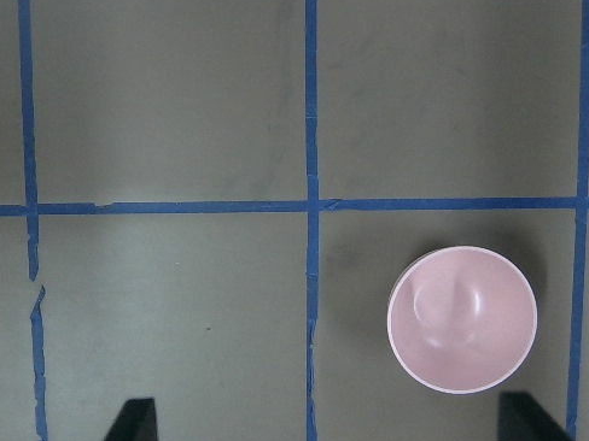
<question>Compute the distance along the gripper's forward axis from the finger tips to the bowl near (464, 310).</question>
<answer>32.8 centimeters.</answer>
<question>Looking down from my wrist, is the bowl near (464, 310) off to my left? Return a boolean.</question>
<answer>False</answer>
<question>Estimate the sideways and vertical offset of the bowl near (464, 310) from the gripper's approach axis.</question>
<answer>Right by 14.4 centimeters / down by 6.8 centimeters.</answer>
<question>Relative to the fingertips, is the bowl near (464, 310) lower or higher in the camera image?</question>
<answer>Higher.</answer>
